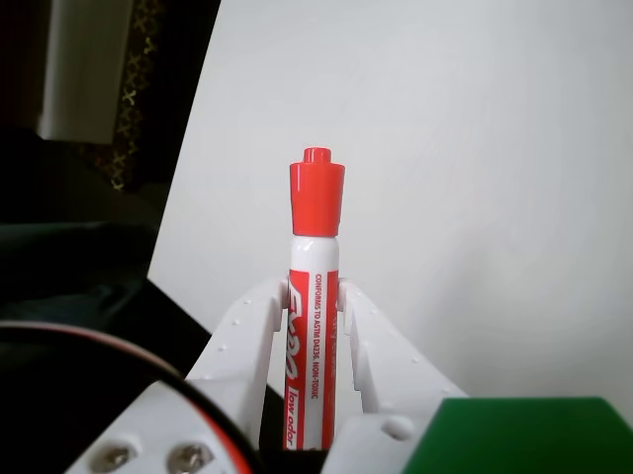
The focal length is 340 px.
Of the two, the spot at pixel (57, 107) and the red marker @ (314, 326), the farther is the spot at pixel (57, 107).
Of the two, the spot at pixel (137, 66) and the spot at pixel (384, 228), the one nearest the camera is the spot at pixel (384, 228).
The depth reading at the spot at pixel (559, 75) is 21.1 cm.
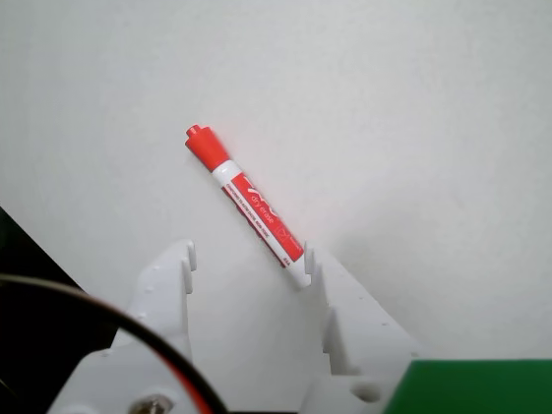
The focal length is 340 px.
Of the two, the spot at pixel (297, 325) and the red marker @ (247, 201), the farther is the spot at pixel (297, 325).
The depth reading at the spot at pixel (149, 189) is 24.2 cm.
